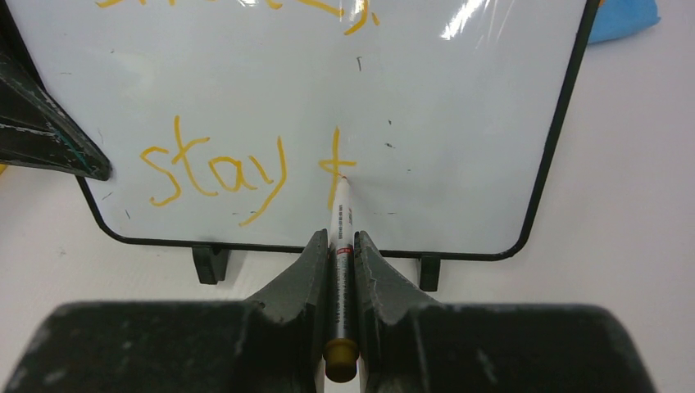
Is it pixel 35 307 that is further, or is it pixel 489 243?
pixel 35 307

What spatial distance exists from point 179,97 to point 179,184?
6.2 cm

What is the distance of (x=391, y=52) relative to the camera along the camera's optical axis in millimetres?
186

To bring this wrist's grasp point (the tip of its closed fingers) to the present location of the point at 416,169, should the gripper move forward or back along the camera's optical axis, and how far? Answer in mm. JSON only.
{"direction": "forward", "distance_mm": 68}

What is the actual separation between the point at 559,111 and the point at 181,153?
0.227 meters

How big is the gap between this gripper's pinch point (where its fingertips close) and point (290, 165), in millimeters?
92

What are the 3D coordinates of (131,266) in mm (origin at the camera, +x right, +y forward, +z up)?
(-167, 275, -54)

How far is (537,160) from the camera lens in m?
0.206

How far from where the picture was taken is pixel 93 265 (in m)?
0.276

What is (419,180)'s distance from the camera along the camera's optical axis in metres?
0.221

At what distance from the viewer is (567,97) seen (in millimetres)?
187

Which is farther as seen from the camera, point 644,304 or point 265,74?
point 644,304

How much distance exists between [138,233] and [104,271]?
0.043 metres

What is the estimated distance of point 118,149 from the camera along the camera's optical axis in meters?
0.233

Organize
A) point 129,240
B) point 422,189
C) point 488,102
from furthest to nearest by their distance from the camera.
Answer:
point 129,240 > point 422,189 > point 488,102

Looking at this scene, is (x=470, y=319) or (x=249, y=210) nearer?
(x=470, y=319)

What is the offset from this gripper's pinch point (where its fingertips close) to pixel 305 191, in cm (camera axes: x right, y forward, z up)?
(-2.5, 8.6, 2.1)

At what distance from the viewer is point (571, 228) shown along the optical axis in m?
0.285

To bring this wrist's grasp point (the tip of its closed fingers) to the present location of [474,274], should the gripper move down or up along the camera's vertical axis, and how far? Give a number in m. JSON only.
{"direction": "down", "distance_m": 0.042}

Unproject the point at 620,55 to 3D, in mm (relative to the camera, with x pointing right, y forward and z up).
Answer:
(277, 355, 144)

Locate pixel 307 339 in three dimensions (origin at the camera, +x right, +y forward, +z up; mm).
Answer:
(-7, 65, -26)

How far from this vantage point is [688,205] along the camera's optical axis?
292mm

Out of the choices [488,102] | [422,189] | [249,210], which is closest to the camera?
[488,102]

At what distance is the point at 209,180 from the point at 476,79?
17.7 cm

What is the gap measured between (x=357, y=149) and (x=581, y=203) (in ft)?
0.682

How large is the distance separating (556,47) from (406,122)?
0.270 feet

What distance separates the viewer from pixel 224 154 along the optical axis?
0.746ft
